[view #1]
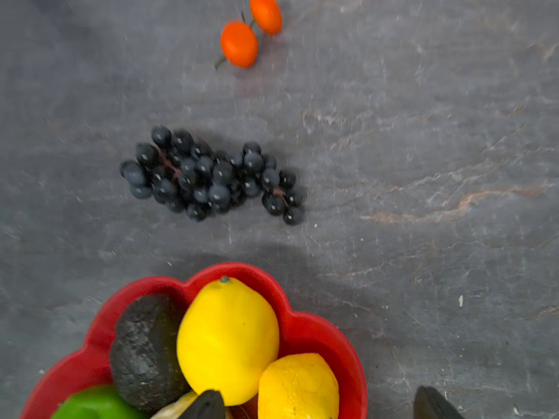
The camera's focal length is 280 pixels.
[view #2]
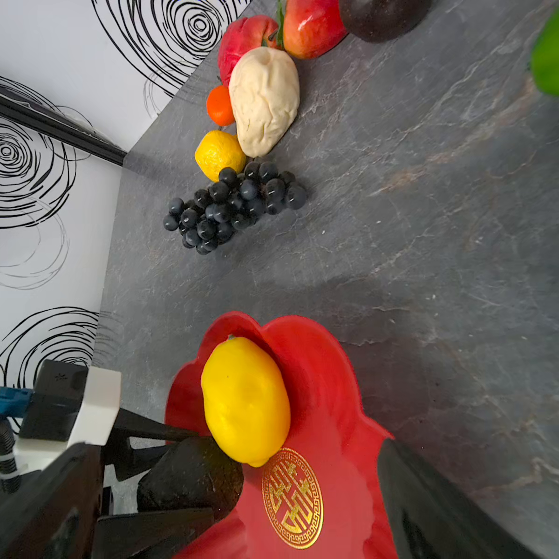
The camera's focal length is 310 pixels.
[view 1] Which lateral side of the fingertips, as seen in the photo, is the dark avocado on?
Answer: left
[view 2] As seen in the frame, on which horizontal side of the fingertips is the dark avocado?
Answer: left
